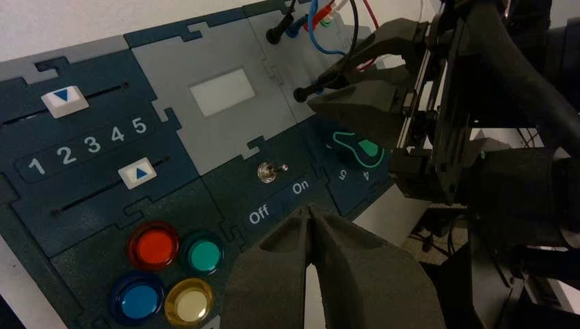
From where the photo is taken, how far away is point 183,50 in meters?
0.221

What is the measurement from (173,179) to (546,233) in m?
0.401

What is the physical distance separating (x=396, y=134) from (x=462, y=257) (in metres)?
0.291

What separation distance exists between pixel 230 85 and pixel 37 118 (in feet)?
0.412

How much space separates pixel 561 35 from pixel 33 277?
11.52 inches

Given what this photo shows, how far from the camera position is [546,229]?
0.332 meters

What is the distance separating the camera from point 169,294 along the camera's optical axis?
0.653 ft

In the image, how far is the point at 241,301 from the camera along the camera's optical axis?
69 mm

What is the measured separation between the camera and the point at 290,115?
0.869 feet

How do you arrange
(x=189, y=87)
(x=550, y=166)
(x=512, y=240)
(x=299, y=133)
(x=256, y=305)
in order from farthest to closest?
(x=512, y=240), (x=550, y=166), (x=299, y=133), (x=189, y=87), (x=256, y=305)

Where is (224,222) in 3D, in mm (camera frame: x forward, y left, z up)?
(225, 49, -43)

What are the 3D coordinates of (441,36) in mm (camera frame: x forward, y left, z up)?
(181, -94, 80)

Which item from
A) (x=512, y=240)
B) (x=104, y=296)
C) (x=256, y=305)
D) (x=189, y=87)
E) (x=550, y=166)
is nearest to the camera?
(x=256, y=305)

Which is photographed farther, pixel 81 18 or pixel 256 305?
pixel 81 18

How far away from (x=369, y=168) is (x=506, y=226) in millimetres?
202

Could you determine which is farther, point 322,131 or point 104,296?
point 322,131

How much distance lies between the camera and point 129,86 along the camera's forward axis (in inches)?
7.81

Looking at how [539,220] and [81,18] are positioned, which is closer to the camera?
[81,18]

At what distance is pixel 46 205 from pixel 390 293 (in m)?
0.192

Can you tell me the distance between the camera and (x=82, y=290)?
175 mm

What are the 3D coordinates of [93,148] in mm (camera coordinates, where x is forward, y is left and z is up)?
(184, 122, 11)

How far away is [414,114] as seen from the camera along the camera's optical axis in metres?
0.168

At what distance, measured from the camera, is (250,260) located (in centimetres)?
8.2
